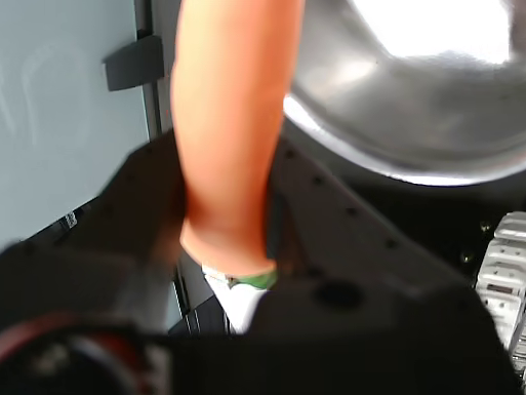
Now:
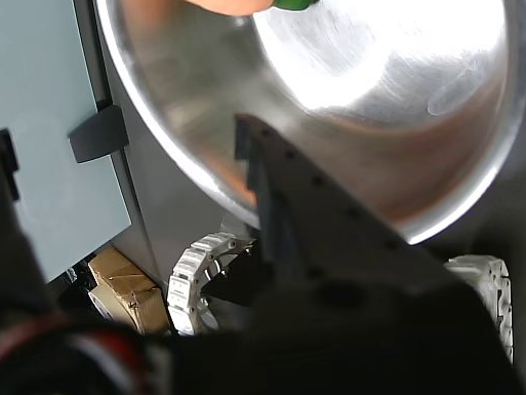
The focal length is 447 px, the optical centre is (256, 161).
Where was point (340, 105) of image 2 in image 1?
[416, 47]
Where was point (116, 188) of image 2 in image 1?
[141, 119]
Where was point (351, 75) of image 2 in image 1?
[431, 19]
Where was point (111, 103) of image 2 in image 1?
[151, 33]
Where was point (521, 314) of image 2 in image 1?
out of view
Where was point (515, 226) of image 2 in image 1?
out of view
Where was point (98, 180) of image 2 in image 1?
[127, 112]
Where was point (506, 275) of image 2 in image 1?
out of view
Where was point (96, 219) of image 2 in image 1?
[119, 153]
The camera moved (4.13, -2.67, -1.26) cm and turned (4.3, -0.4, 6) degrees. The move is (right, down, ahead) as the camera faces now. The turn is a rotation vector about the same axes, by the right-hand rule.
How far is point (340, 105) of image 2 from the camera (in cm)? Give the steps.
In image 1: (416, 47)
Lens distortion: too large to triangulate
Depth by eye ≈ 26.8 cm
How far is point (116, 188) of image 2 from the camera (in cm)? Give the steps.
In image 1: (141, 119)
Lens distortion: too large to triangulate
Depth by eye ≈ 54.3 cm
